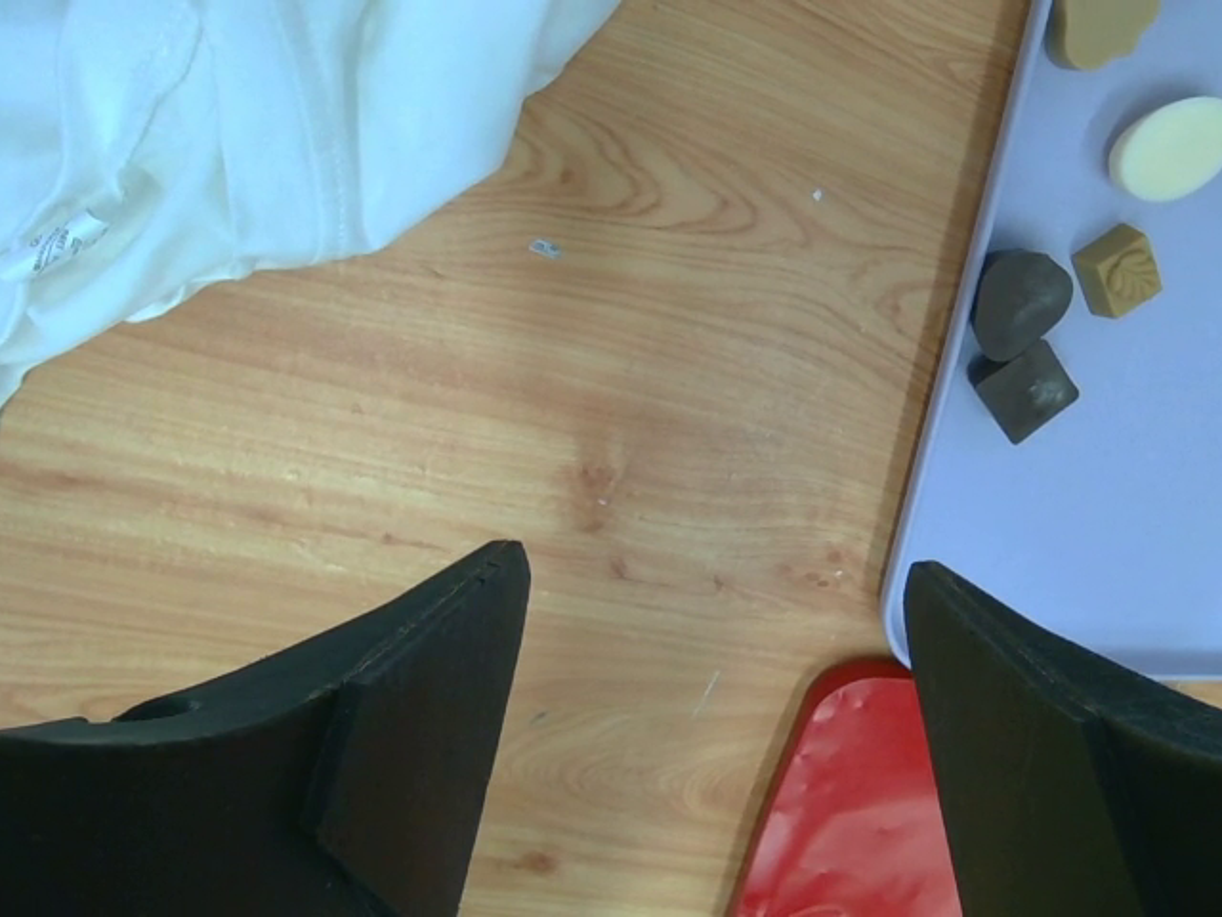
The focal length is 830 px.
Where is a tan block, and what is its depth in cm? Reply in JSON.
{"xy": [1116, 266], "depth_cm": 25.7}
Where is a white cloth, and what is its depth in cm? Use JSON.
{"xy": [153, 148], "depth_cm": 16.6}
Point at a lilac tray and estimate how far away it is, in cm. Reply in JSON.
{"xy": [1188, 526], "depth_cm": 32.3}
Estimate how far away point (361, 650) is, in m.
0.09
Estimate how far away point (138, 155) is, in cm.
16.7
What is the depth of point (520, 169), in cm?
23.0
